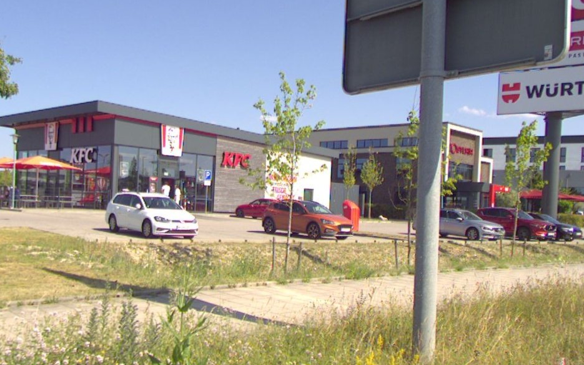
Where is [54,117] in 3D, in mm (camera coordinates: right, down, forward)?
(-16533, -4404, 41658)

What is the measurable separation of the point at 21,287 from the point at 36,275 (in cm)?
118

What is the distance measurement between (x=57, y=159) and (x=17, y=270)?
35.5 m

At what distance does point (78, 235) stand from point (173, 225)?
10.1 ft

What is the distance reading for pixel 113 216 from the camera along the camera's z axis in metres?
22.0

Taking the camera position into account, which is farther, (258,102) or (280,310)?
(258,102)

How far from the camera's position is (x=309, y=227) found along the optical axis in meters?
25.2

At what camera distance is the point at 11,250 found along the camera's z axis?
40.0ft

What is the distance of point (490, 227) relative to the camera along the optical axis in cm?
3071

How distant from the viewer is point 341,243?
916 inches

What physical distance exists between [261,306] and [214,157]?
37284 mm

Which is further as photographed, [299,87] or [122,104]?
[122,104]

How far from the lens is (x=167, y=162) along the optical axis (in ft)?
135

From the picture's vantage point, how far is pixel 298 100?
1642 centimetres

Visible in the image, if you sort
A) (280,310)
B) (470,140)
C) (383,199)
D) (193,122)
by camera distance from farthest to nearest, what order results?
(470,140)
(383,199)
(193,122)
(280,310)

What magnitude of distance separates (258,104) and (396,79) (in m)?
9.50

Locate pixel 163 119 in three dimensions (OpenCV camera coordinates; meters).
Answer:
(-8.58, -4.05, 40.75)

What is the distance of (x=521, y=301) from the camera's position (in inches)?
339

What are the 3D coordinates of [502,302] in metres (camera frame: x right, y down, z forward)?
(2.84, 1.60, 8.87)

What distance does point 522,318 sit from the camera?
8.24 meters

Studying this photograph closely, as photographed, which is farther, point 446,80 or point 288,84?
point 288,84

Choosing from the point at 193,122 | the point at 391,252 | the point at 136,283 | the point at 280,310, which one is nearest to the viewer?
the point at 280,310

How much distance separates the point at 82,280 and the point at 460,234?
2845 centimetres
